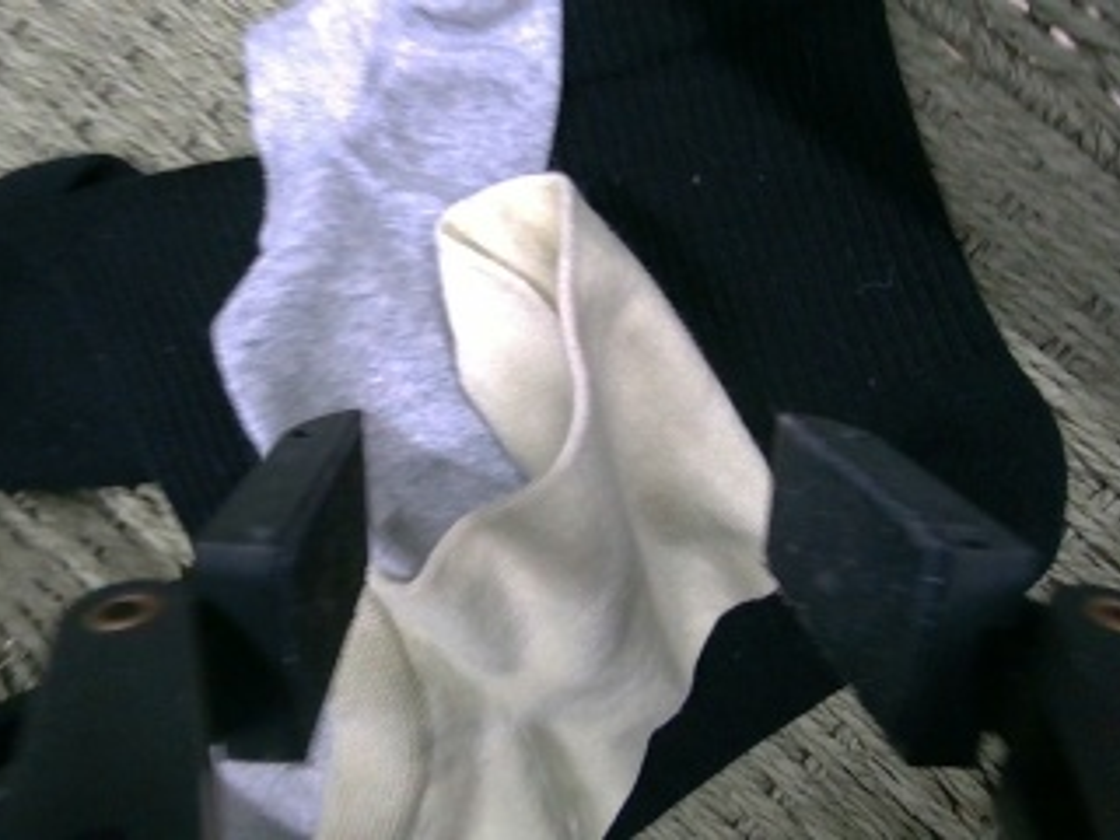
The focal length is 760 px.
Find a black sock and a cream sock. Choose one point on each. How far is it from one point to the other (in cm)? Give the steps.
Black sock: pixel (57, 288), depth ~ 16.6 cm
Cream sock: pixel (516, 666), depth ~ 13.6 cm
Offset in the image plane ~ 12.4 cm
Depth offset = 16.6 - 13.6 = 3.0 cm
Straight-line distance = sqrt(offset in the image plane**2 + depth offset**2) = sqrt(12.4**2 + 3.0**2) = 12.8 cm
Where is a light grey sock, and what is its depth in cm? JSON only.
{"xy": [404, 89], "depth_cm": 14.6}
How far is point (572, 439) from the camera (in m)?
0.12
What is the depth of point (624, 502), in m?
0.13
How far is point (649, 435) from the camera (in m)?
0.14
